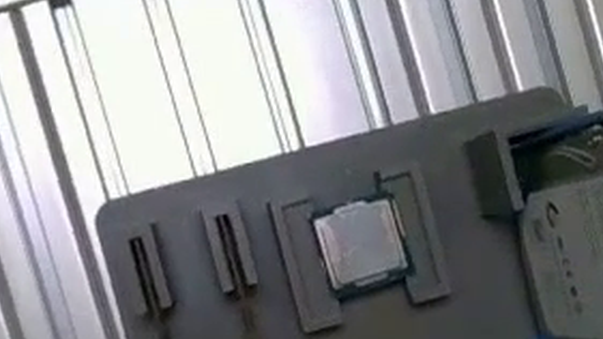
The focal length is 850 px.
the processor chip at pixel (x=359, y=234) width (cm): 3
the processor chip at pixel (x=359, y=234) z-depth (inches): 14
